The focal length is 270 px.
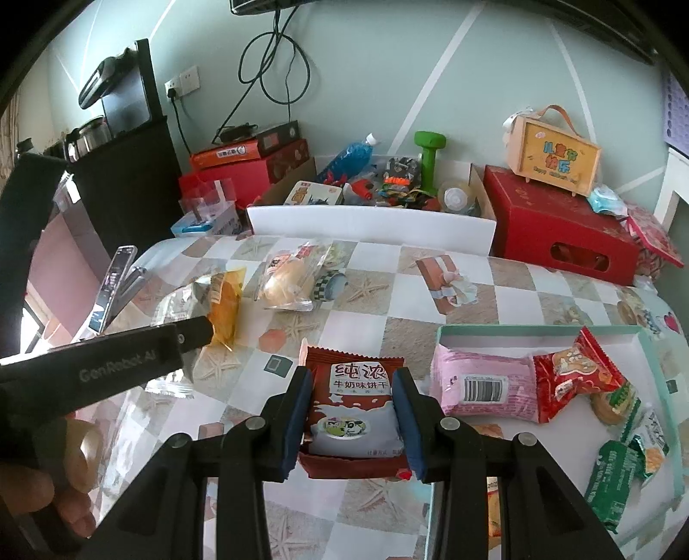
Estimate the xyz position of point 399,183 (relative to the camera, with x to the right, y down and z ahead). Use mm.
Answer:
(108, -257, 516)

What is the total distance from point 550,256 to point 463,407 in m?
0.359

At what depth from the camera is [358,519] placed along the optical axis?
14.4 centimetres

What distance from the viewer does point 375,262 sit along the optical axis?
0.334 metres

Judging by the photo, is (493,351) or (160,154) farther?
(160,154)

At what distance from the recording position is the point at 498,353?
225 millimetres

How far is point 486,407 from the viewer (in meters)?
0.162

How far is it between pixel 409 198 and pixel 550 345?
0.388m

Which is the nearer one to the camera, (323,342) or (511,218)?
(323,342)

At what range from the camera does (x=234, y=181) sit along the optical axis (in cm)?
51.6

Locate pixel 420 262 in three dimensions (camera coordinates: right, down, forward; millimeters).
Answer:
(90, -53, 325)

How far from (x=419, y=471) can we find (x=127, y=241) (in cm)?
71.3

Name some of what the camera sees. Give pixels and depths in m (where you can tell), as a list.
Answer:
- red-brown milk biscuit pack [351,409]: 0.102 m
- pink pack [482,385]: 0.164 m
- red pack [576,371]

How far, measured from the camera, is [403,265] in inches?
12.78

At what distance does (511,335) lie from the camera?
0.714 feet

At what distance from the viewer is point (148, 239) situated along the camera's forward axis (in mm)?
518

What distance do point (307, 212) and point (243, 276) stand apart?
158 millimetres

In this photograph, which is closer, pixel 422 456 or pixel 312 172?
pixel 422 456
